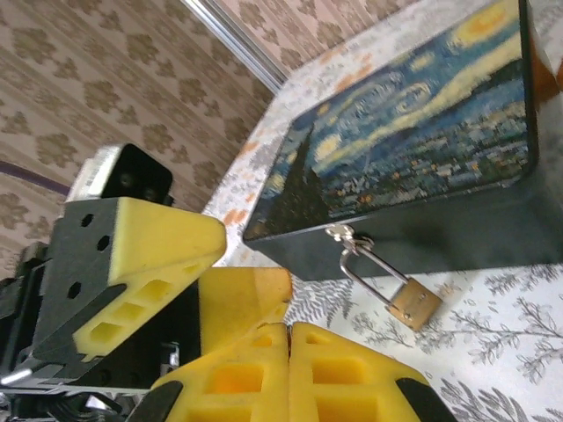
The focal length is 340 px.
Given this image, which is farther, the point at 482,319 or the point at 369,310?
the point at 369,310

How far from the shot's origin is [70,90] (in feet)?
2.20

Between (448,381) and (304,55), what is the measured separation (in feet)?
2.53

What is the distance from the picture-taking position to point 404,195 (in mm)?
206

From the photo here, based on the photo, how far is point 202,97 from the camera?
819 millimetres

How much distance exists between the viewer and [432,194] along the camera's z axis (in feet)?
0.62

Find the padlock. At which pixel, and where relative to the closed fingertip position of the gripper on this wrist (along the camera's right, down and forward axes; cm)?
(413, 303), offset (8.9, 2.9, 14.4)

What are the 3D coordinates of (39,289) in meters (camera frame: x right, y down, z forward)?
(-0.096, 0.031, 0.133)

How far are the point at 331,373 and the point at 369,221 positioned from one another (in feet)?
0.53

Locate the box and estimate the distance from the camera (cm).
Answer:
(413, 115), 24.3 cm

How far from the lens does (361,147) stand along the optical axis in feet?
0.89

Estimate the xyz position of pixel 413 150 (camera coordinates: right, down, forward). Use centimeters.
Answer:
(8.4, -3.9, 22.3)

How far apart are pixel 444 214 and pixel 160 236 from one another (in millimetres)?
155

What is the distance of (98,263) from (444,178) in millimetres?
173

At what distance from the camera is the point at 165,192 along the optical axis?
218 millimetres

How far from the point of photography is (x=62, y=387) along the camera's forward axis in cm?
12.9

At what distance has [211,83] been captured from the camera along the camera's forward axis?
832 mm

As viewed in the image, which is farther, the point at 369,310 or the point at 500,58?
the point at 369,310

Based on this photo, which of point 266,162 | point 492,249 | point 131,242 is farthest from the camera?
point 266,162
